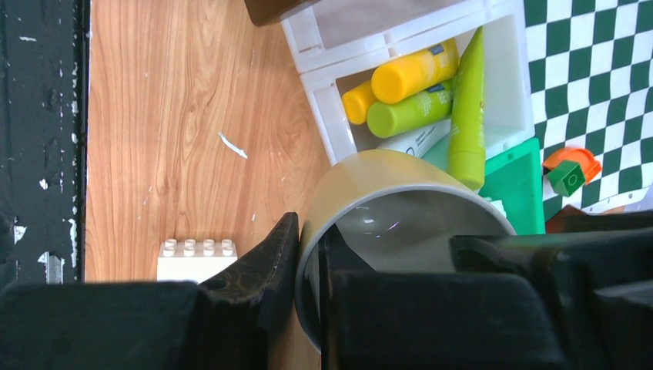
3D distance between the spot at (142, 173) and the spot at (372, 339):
29.0 cm
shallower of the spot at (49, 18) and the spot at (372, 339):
the spot at (372, 339)
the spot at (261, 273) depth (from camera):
8.2 cm
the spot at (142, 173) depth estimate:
27.5 cm
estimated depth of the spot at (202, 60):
26.9 cm
